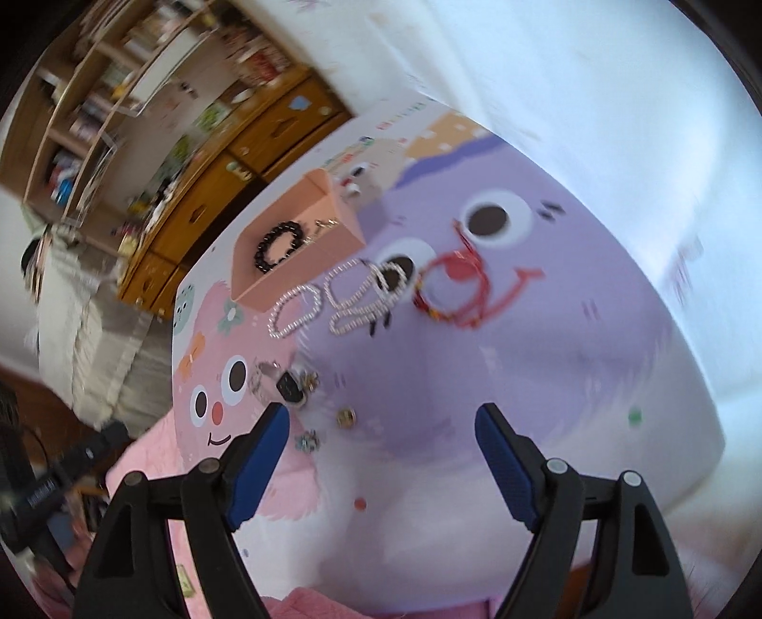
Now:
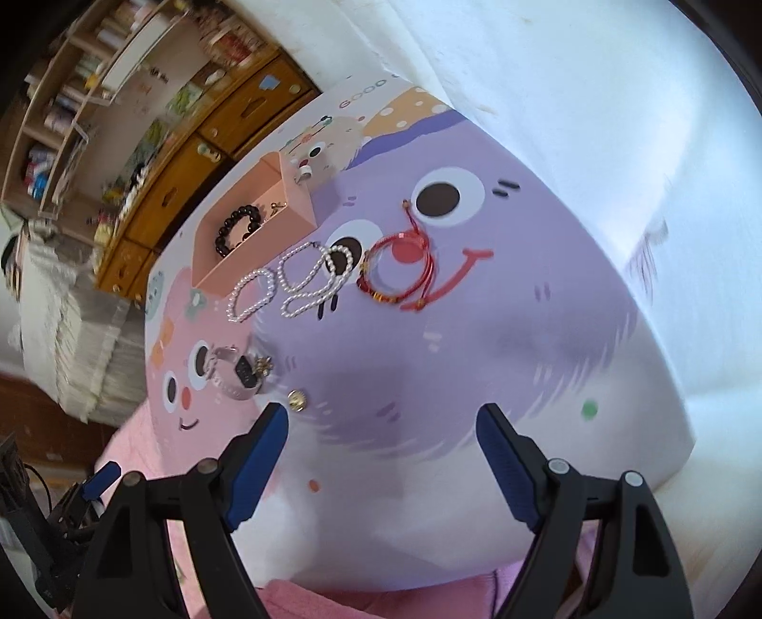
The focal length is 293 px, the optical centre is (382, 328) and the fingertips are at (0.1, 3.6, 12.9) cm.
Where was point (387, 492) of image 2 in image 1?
[439, 509]
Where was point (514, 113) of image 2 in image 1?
[556, 139]
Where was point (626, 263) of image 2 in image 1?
[662, 279]
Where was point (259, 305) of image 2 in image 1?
[304, 321]
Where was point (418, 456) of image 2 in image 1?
[473, 472]
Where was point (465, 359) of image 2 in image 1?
[520, 374]
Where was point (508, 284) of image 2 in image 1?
[558, 301]
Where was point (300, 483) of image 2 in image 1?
[344, 500]
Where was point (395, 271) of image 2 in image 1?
[450, 289]
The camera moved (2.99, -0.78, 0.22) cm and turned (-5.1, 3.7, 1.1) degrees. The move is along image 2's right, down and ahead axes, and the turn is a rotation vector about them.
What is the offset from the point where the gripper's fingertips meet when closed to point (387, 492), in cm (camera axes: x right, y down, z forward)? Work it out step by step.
In image 1: (439, 509)
Lens distortion: too large to triangulate
Depth by eye ~ 20.2 cm
Right of the camera ~ 0.4 cm
Down from the camera ~ 12.8 cm
From the fingertips = (right, down, depth) - fingertips = (0.4, 12.8, 20.2) - (0.1, 3.6, 12.9) = (0.3, 9.2, 7.3) cm
If I closed now, would that point be between the fingertips? no
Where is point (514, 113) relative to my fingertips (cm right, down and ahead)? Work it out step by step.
In image 1: (556, 139)
Lens distortion: too large to triangulate
Depth by eye ~ 16.0 cm
Right of the camera ~ 10.0 cm
Down from the camera ~ -16.3 cm
From the fingertips = (right, down, depth) - fingertips = (10.0, -16.3, 16.0) - (0.1, 3.6, 12.9) = (9.9, -19.9, 3.1) cm
If I closed now, would that point be between the fingertips? no
